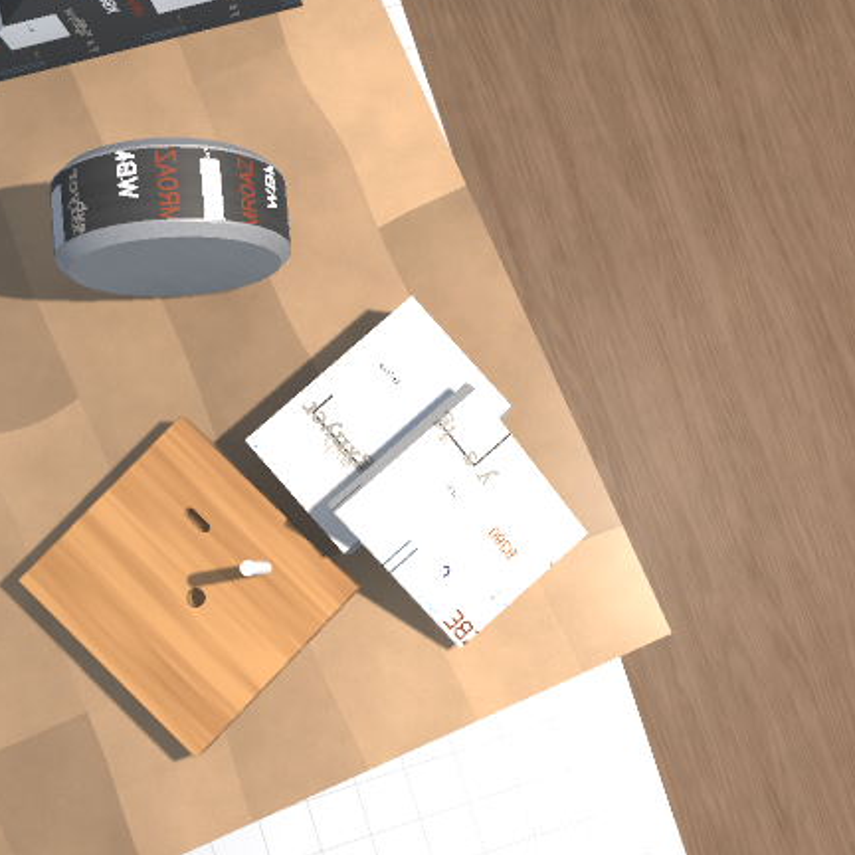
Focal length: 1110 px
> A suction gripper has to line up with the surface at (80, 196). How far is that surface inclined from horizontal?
Approximately 33 degrees
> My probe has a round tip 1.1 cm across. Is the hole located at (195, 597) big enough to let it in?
No
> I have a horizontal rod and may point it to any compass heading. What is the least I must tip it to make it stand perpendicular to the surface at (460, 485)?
Approximately 58 degrees
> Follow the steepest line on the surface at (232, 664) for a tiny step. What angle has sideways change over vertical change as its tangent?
Approximately 90 degrees
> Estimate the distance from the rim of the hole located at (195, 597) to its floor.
Approximately 1.0 cm
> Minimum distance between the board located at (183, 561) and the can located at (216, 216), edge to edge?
Approximately 5.0 cm
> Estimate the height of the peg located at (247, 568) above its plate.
Approximately 3.7 cm
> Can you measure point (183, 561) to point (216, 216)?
Approximately 13.3 cm
